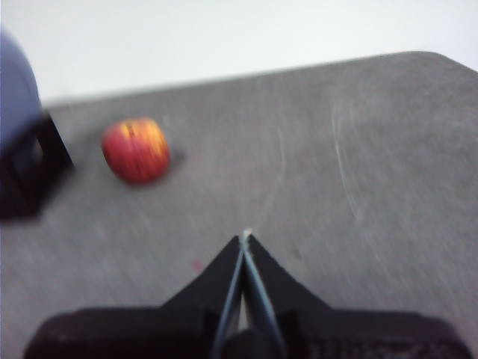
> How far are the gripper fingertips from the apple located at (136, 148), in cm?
~28.9 cm
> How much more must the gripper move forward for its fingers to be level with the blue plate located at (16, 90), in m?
~0.288 m
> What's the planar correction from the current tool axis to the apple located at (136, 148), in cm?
12.4 cm left, 3.6 cm down
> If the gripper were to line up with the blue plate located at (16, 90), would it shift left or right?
left
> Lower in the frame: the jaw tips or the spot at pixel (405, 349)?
the spot at pixel (405, 349)
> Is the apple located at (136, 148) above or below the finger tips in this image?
above
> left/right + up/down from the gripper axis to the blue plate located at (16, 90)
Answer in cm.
26.4 cm left, 2.6 cm up
